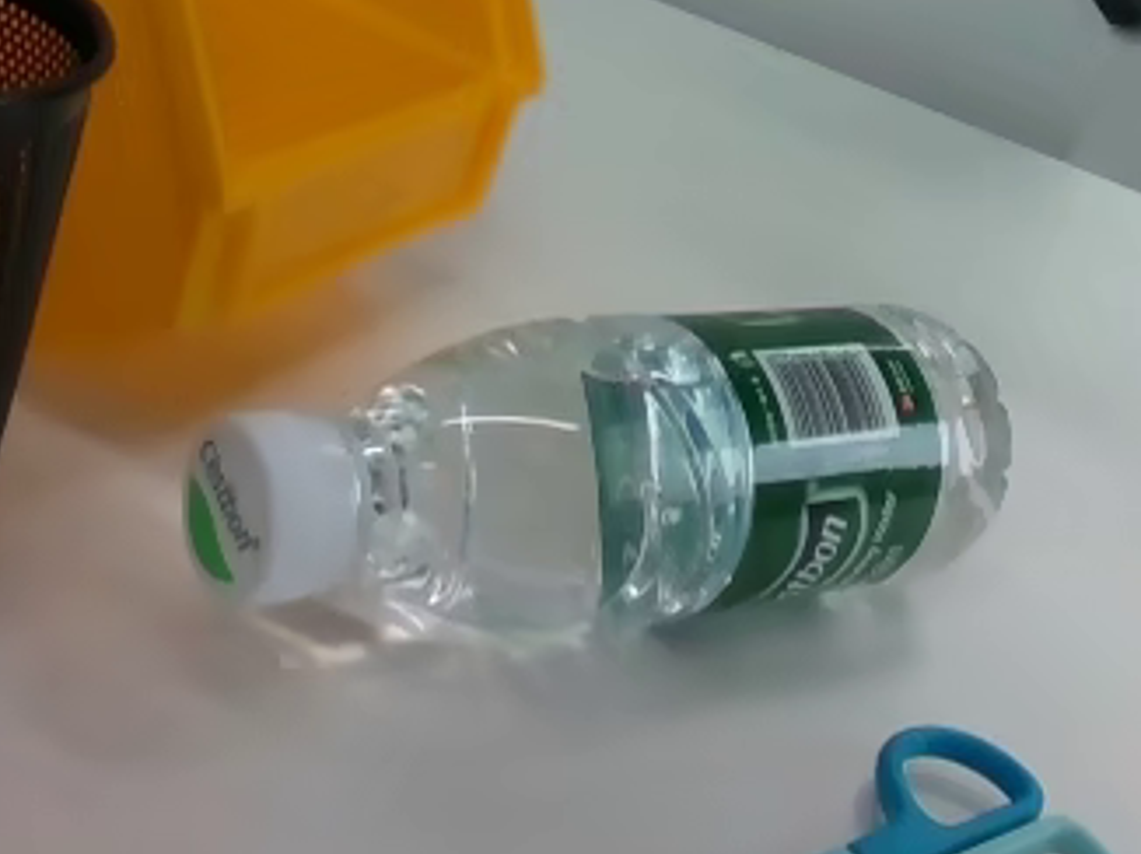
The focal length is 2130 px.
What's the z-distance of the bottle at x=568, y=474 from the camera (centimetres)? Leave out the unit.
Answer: 38.3
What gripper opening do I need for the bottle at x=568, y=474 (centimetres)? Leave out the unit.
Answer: 5.7
